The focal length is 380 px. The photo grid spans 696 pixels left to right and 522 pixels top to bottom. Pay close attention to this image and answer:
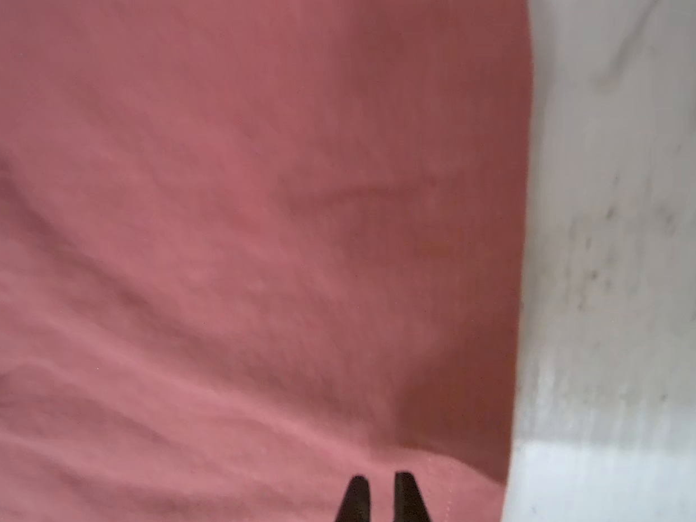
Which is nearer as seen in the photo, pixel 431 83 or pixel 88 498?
pixel 431 83

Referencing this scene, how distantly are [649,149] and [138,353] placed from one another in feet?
0.457

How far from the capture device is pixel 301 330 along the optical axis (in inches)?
4.08

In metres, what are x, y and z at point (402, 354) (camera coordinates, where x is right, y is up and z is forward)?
(0.015, -0.024, 0.100)

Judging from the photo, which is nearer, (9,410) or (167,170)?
(167,170)

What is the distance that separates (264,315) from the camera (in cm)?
10.4

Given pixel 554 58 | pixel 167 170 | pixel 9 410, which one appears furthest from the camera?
pixel 9 410

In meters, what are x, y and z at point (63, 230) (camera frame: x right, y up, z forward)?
(-0.075, 0.007, 0.108)

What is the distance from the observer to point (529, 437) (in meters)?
0.099

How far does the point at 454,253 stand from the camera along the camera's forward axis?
0.298ft

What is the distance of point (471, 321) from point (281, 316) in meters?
0.051

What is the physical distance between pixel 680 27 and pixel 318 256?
3.46 inches

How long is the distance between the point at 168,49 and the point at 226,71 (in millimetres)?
14

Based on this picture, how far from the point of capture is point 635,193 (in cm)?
7.9

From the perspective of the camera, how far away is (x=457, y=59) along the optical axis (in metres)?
0.080

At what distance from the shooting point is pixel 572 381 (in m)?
0.092

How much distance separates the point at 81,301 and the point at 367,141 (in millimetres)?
91

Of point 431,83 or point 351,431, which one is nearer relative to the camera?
point 431,83

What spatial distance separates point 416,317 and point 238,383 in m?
0.056

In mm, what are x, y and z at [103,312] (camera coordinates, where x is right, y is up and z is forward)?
(-69, -14, 112)

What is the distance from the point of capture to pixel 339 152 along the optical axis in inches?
3.49

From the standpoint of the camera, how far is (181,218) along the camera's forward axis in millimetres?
100

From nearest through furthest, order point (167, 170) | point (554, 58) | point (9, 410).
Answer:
point (554, 58), point (167, 170), point (9, 410)
